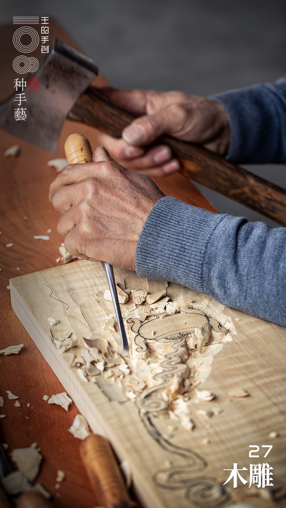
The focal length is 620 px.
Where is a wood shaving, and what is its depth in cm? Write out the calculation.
Pixel: (27, 461)
Edges: (17, 448), (37, 475)
Size in the image = √((37 − 17)² + (475 − 448)²) = 34 px
Physical size ≈ 2.8 cm
Distance = focal length × physical size / size in the image = 620 × 2.8 / 34 = 51.1 cm
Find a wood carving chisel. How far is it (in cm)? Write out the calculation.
Pixel: (85, 155)
Edges: (73, 134), (128, 355)
Size in the image = √((128 − 73)² + (355 − 134)²) = 228 px
Physical size ≈ 24.4 cm
Distance = focal length × physical size / size in the image = 620 × 24.4 / 228 = 66.4 cm
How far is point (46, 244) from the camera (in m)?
0.757
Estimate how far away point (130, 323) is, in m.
0.611
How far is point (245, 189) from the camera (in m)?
0.828
